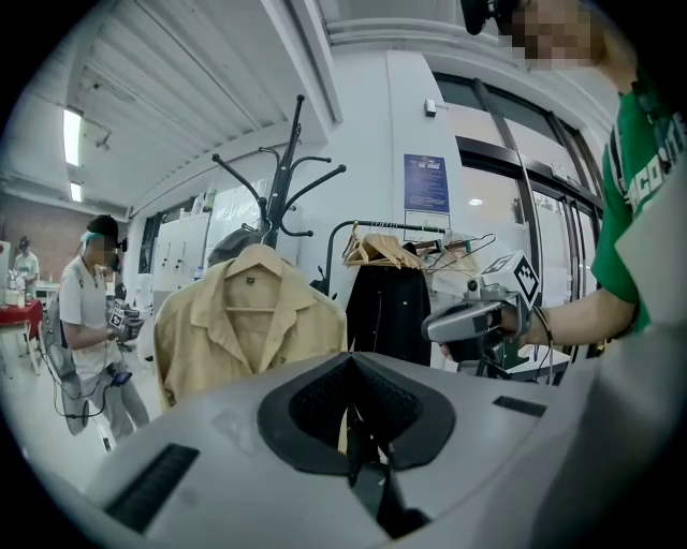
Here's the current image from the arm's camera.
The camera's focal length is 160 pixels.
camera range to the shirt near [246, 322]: 14 inches
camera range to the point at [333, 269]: 41 inches
